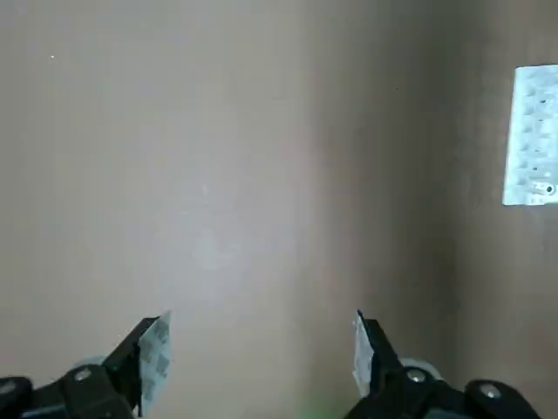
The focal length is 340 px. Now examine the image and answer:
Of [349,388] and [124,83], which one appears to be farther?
[349,388]

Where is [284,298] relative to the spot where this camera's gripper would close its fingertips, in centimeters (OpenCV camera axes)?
(1.6, 10.0, 45.2)

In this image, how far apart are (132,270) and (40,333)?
0.722 feet

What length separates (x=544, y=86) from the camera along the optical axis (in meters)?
0.534

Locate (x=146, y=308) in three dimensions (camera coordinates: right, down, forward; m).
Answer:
(-0.242, 0.171, 0.611)

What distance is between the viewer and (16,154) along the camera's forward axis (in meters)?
0.552

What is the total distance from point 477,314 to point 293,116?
0.489 metres

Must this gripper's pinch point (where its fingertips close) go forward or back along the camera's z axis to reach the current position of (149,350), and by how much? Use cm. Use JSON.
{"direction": "back", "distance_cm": 3.0}

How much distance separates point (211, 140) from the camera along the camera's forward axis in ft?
1.807

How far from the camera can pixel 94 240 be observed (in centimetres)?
58.4

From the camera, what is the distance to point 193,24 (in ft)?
1.688

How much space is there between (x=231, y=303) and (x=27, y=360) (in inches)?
15.93

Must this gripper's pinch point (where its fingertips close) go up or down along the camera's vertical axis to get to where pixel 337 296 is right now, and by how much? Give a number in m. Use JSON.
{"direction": "down", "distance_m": 0.097}

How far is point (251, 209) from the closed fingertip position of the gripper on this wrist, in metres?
0.425

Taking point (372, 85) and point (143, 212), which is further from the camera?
point (143, 212)

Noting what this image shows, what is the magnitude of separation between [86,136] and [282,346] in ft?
1.633

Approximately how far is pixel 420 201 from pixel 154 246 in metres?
0.464

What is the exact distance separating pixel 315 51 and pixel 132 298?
52.5 cm

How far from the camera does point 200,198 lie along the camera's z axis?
57.0cm

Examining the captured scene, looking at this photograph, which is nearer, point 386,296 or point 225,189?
point 225,189

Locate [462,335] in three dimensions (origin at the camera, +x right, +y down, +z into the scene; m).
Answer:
(0.340, 0.226, 0.626)

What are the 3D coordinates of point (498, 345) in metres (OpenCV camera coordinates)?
(0.410, 0.246, 0.630)

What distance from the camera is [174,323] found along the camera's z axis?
61.8 centimetres

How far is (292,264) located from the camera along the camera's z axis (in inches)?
23.46

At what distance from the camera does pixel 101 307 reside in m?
0.610
